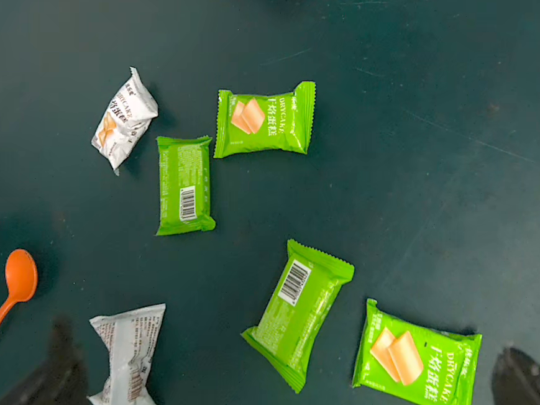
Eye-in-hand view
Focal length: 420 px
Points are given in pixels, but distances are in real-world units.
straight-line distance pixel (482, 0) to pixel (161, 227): 30.5cm
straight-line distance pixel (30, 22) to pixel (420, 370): 49.8cm
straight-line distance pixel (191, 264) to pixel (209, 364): 7.1cm
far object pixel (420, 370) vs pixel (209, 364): pixel (209, 364)
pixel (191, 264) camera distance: 35.5cm
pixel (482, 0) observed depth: 29.7cm
